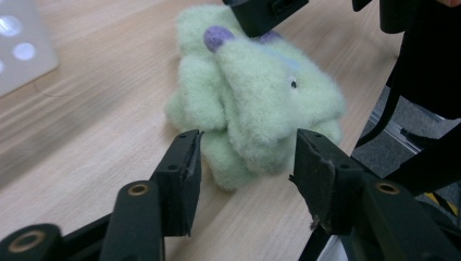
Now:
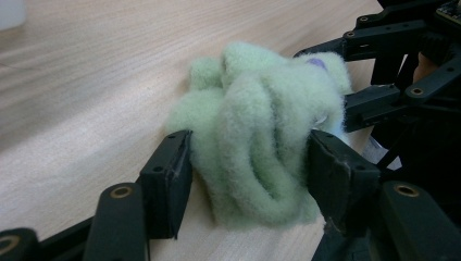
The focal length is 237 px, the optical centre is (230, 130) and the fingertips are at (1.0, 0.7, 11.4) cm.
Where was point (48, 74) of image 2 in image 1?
[77, 96]
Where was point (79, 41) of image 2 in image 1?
[96, 69]
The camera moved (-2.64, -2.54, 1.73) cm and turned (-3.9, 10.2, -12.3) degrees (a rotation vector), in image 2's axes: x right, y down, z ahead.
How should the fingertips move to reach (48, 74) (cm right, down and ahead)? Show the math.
In image 1: (77, 96)
Lens distortion: small
Without the rotation = (77, 96) rotated by (3.9, -10.2, 12.3) degrees = (20, 31)
Parallax in y = 31 - 74 = -43 px
Pixels from centre = 31 - 130 = -99 px
Depth = (focal length × move down - pixels from centre × move ahead) / parallax = (237 × (-2.54) - (-99) × 1.73) / (-43) = (-601.98 - (-171.27)) / (-43) = -430.71 / (-43) = 10.0 cm
Right of the camera = (x - centre x) × depth / focal length = (48 - 230) × 10.0 / 237 = -7.7 cm
Down from the camera = (y - centre y) × depth / focal length = (74 - 130) × 10.0 / 237 = -2.4 cm
Offset = (right, down, depth) - fingertips = (-7.7, -2.4, 10.0) - (1.0, 0.7, 11.4) = (-8.7, -3.1, -1.4) cm
Between the fingers? no
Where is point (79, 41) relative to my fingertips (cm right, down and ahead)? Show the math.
In image 1: (96, 69)
Lens distortion: small
Without the rotation = (96, 69) rotated by (3.9, -10.2, 12.3) degrees = (51, 6)
Parallax in y = 6 - 41 = -35 px
Pixels from centre = 6 - 130 = -124 px
Depth = (focal length × move down - pixels from centre × move ahead) / parallax = (237 × (-2.54) - (-124) × 1.73) / (-35) = (-601.98 - (-214.52)) / (-35) = -387.46 / (-35) = 11.1 cm
Right of the camera = (x - centre x) × depth / focal length = (79 - 230) × 11.1 / 237 = -7.1 cm
Down from the camera = (y - centre y) × depth / focal length = (41 - 130) × 11.1 / 237 = -4.2 cm
Offset = (right, down, depth) - fingertips = (-7.1, -4.2, 11.1) - (1.0, 0.7, 11.4) = (-8.1, -4.9, -0.3) cm
Between the fingers? no
